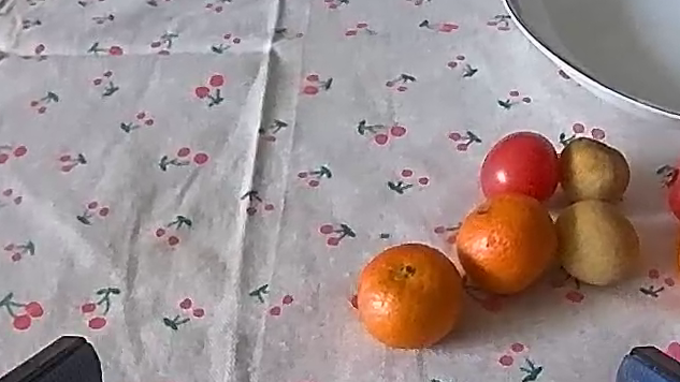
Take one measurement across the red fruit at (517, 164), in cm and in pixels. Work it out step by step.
True size ~ 2.7 cm
Edges: (482, 162), (560, 168)
Apparent size = sqrt((560 - 482)**2 + (168 - 162)**2) = 78 px
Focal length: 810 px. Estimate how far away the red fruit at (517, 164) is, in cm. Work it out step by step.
Depth = focal length * true size / apparent size = 810 * 2.7 / 78 = 28.0 cm
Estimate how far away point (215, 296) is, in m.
0.256
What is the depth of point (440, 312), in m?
0.230
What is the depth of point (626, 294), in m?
0.249
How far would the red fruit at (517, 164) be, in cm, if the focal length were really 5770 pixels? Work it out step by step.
Depth = focal length * true size / apparent size = 5770 * 2.7 / 78 = 199.7 cm
